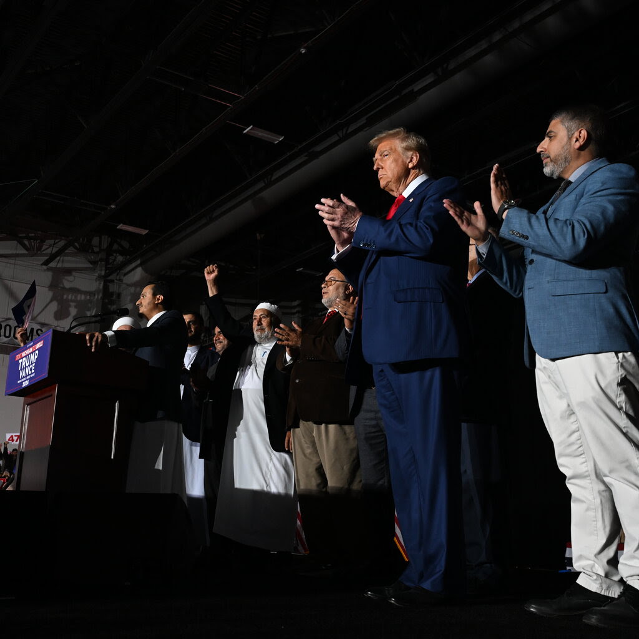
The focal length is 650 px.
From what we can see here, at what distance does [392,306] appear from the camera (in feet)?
6.64

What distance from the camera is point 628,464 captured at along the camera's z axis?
5.49 feet

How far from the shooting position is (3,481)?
26.6 ft

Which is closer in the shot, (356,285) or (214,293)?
(356,285)

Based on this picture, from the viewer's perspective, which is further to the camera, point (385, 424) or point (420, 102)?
point (420, 102)

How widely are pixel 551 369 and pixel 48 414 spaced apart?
216 cm

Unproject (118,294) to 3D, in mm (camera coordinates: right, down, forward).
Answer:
(-4061, -512, 13234)

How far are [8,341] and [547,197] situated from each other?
31.9 ft

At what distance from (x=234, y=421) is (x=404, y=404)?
7.74 feet

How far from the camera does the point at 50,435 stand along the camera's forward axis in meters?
2.83

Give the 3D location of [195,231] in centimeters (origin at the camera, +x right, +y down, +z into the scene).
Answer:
(-205, -145, 1076)

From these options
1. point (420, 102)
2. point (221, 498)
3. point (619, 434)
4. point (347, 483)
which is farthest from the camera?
point (420, 102)

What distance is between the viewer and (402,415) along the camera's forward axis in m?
2.06

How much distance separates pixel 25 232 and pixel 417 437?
12.6 meters

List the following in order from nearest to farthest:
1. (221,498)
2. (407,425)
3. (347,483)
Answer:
(407,425)
(347,483)
(221,498)

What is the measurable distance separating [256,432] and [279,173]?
5760 millimetres

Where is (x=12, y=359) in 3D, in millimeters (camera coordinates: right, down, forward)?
(-1528, 197, 3252)

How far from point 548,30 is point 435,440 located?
479 cm

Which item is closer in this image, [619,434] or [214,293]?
[619,434]

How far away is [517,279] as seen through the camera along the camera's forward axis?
2117 millimetres

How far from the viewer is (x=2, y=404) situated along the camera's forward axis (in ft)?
38.9

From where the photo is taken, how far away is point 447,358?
1.98 m

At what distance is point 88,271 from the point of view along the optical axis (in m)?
13.5
